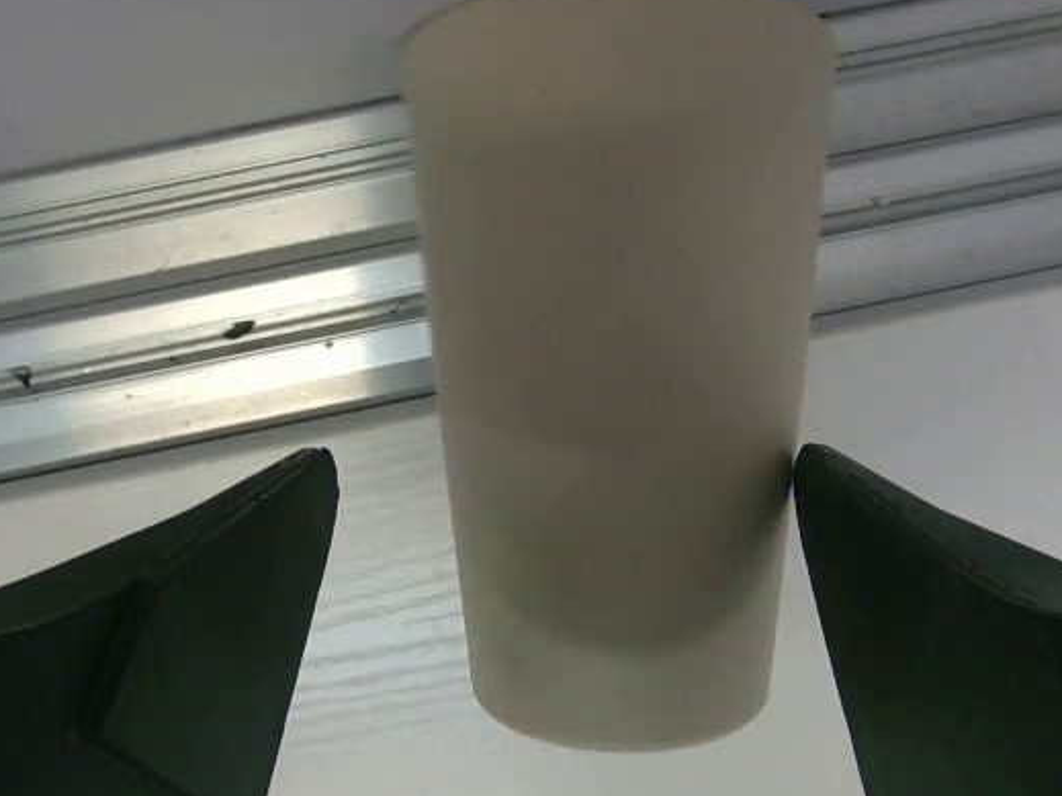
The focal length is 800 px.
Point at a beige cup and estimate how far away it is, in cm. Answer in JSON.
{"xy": [608, 342], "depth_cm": 12.4}
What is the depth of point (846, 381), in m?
0.209
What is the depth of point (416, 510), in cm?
20.9
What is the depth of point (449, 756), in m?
0.226
